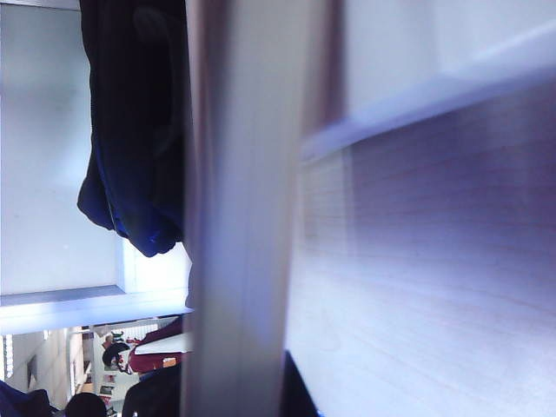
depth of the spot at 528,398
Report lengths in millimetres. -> I'd say 114 millimetres.
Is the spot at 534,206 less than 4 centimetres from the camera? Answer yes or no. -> No.
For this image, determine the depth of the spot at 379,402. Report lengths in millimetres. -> 195 millimetres.
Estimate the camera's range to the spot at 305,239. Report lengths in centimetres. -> Its depth is about 27.2 centimetres.
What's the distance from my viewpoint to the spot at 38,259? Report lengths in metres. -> Close to 0.710 metres.
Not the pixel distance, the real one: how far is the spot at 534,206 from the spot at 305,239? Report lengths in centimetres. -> Best guess: 17.3 centimetres.
